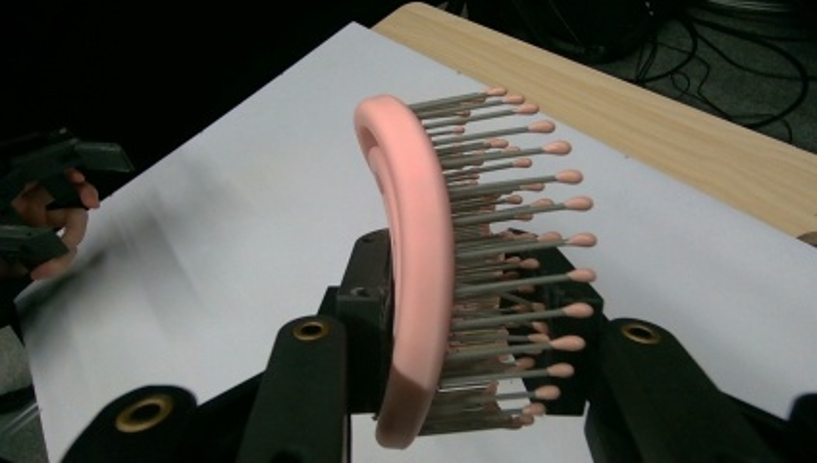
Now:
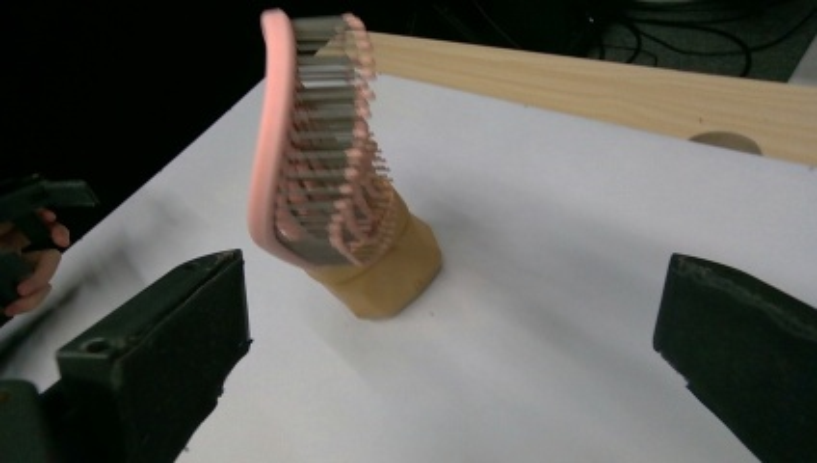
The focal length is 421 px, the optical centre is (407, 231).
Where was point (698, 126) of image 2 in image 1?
[811, 220]
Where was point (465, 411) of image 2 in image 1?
out of view
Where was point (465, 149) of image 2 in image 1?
[552, 192]
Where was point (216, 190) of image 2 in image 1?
[262, 170]
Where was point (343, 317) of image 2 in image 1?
hidden
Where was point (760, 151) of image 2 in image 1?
out of view
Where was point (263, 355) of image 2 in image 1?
hidden
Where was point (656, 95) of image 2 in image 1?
[767, 171]
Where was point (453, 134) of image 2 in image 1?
[539, 169]
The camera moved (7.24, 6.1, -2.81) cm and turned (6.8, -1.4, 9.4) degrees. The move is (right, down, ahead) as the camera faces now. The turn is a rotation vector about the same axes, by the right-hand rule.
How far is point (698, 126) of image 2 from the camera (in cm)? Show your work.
In image 1: (811, 220)
Lens distortion: small
Without the rotation = (811, 220) rotated by (-6.8, 1.4, -9.4) degrees = (826, 202)
Disparity in x = 826 − 698 = 128 px
Pixels from centre = 826 − 407 = 419 px
Depth = (focal length × move right − pixels from centre × move ahead) ÷ disparity = (421 × 7.24 − 419 × (-2.81)) ÷ 128 = (3048.04 − (-1177.39)) ÷ 128 = 4225.43 ÷ 128 = 33.0 cm
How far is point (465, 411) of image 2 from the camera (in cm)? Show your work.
In image 1: out of view, so can't triangulate
Estimated depth ≈ 24.1 cm
